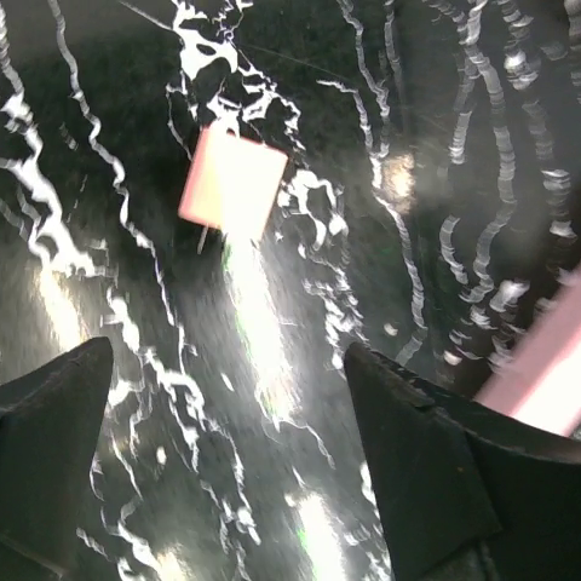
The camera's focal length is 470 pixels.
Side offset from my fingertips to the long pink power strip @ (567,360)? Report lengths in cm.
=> Probably 18.7 cm to the right.
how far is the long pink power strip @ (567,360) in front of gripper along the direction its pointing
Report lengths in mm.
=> Still 61 mm.
